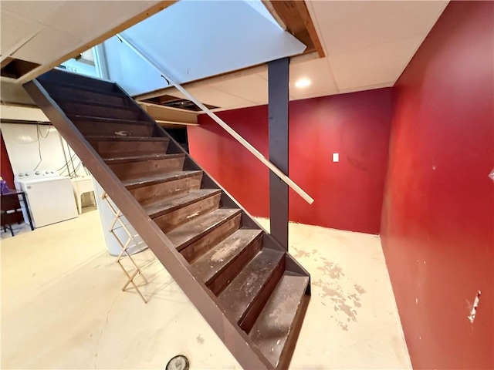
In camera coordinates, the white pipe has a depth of 7ft.
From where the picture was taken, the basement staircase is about 6ft away.
